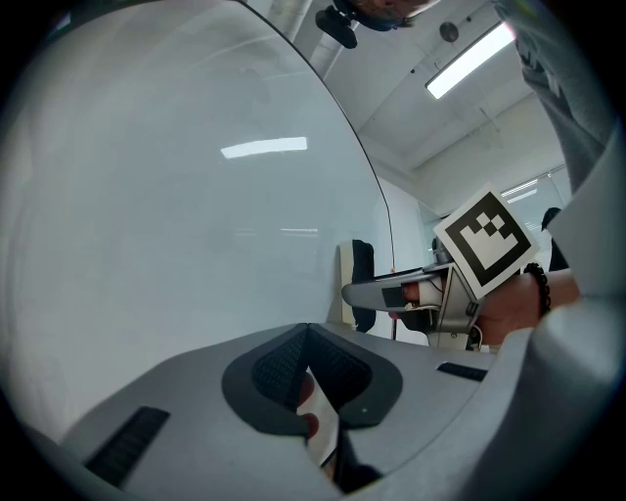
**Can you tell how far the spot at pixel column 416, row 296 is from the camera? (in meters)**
0.122

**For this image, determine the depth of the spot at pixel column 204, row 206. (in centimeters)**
6.9

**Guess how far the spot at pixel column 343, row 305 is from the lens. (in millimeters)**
179

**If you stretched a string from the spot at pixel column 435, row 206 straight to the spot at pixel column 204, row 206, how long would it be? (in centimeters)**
345.9

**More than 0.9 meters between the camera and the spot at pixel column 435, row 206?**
Yes.

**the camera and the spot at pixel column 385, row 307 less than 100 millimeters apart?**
No.

